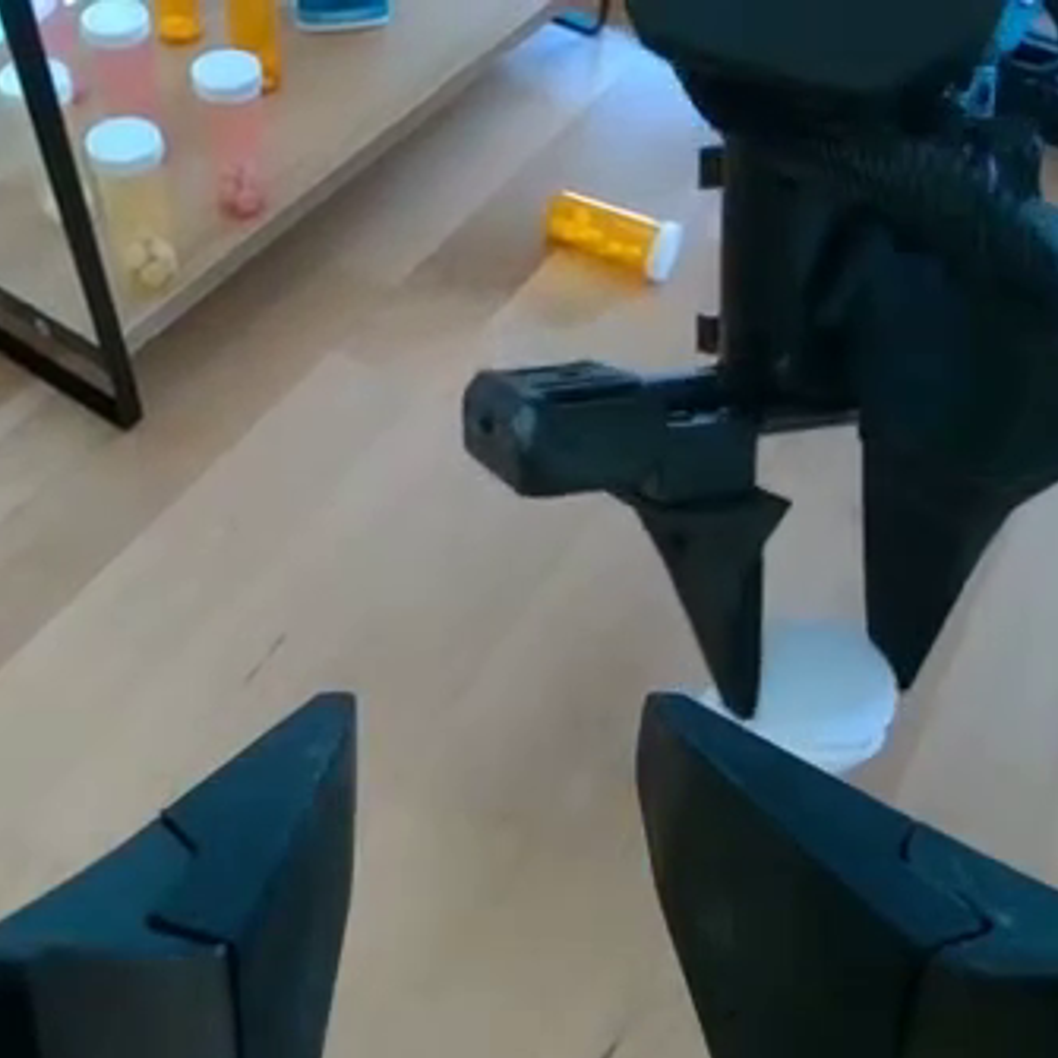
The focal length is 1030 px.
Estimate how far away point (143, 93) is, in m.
0.459
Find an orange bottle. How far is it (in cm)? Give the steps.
Pixel: (611, 228)
Endpoints: (543, 216), (676, 258)
Span in the image = √((676 - 543)² + (258 - 216)²) = 139 px
True span ≈ 6.7 cm
Depth = focal length · true span / span in the image = 1030 · 6.7 / 139 = 49.6 cm
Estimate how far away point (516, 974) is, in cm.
31.2
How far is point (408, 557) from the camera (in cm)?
39.7
